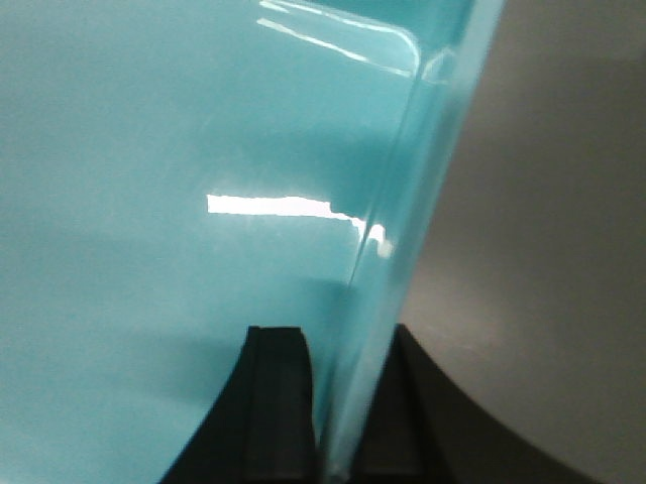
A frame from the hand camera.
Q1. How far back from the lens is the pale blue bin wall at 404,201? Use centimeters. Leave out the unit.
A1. 18.0

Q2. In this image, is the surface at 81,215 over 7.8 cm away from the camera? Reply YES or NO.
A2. YES

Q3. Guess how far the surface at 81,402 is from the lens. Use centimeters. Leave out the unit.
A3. 17.5

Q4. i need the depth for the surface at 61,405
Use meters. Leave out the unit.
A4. 0.175

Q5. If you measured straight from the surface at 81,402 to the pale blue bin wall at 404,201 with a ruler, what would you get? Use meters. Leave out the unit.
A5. 0.134

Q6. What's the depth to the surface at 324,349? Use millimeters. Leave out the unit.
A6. 168

